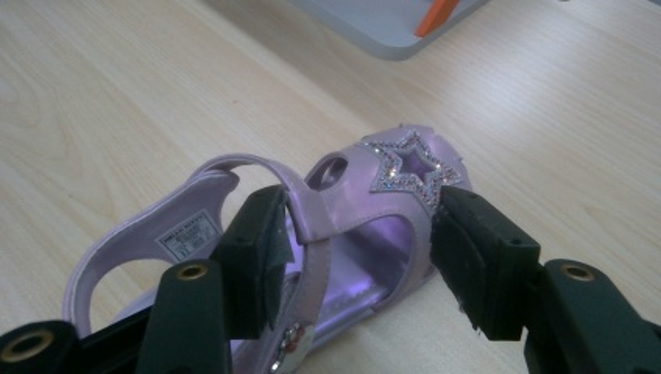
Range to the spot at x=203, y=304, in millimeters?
About 56 mm
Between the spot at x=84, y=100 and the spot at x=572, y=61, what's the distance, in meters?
About 0.362 m
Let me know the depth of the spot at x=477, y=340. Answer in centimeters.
About 15.1 cm
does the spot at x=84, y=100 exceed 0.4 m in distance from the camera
Nope
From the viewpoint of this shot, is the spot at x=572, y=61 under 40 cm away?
Yep
